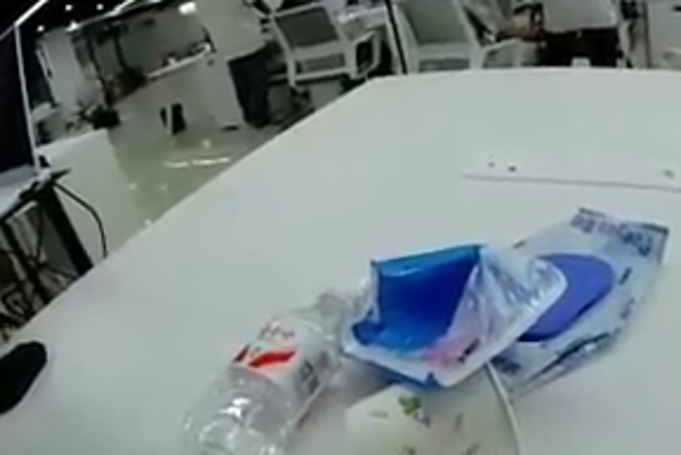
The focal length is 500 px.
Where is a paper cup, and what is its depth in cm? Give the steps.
Position in the image: (408, 434)
Opposite edges: (351, 447), (509, 407)
Apparent size = sqrt((509 - 351)^2 + (447 - 407)^2) = 163 px
Physical size ≈ 8.2 cm
Depth = focal length * physical size / apparent size = 500 * 8.2 / 163 = 25.2 cm
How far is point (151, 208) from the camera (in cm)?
294.7
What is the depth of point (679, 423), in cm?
24.6
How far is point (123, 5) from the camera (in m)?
4.712
